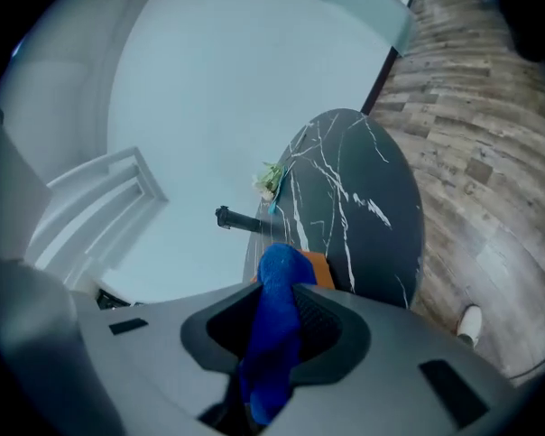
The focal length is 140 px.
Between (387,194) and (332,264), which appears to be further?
(332,264)

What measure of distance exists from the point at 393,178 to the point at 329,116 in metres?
0.252

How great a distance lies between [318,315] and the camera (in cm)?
6.6

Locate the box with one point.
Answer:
(320, 269)

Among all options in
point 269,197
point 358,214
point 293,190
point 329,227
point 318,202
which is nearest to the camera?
point 358,214

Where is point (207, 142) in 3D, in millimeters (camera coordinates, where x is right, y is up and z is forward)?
(-582, 666, 1052)

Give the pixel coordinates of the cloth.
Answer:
(274, 322)

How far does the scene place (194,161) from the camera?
1.138 m

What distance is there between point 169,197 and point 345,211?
69.54 inches

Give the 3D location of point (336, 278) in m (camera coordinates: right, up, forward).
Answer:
(0.076, -0.073, 0.146)

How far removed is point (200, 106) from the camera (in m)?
0.875

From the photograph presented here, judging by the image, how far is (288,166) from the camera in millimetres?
466

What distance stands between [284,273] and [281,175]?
42.1 centimetres

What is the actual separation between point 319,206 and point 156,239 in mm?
1372

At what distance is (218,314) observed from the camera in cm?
5.9

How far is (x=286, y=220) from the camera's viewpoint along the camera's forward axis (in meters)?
0.349

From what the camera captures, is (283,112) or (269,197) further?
(283,112)

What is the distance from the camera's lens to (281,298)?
0.088 m

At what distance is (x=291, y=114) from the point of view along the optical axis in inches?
37.66
